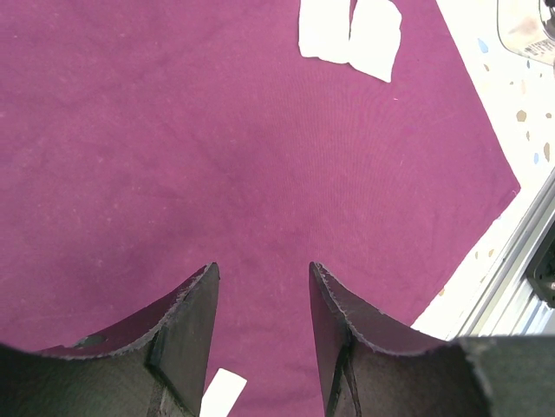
(1) Does the cloth seen at <176, 141> lie left or right of the jaws? Use a full sentence.
Solution: With respect to the fingers, the cloth seen at <176, 141> is located on the left.
(2) How much reach is still needed along the approach axis to get level with the cloth seen at <176, 141>? Use a full sentence.
Solution: The forward offset of the cloth seen at <176, 141> from the gripper's fingertips along the gripper's pointing direction is 10.9 cm.
